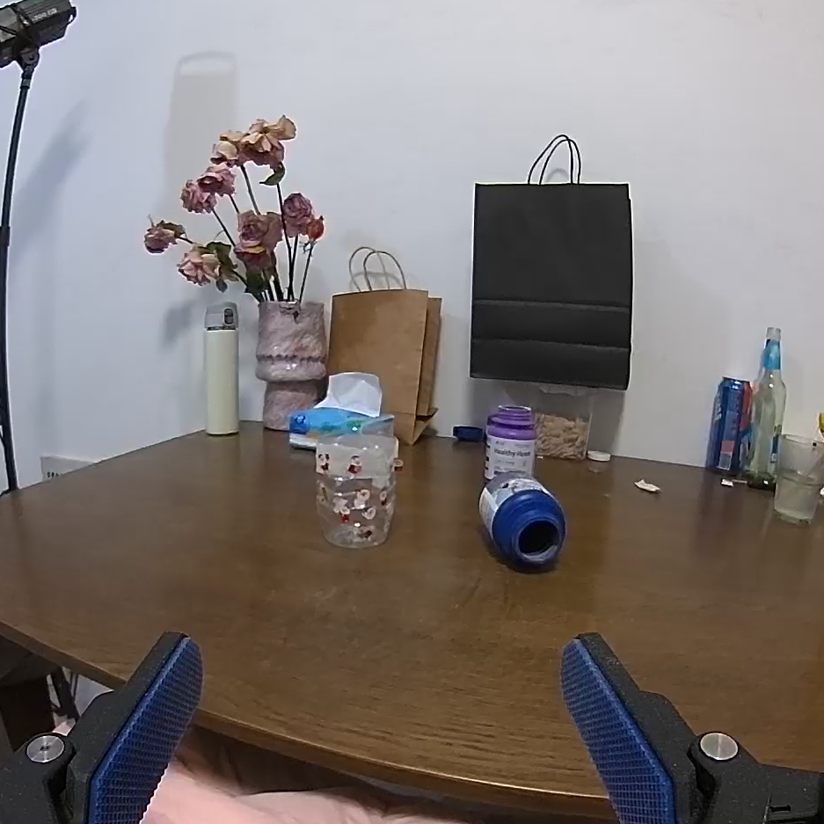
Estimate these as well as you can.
would the blue bottle at (523,521) be more than 10 cm across
Yes or no?
no
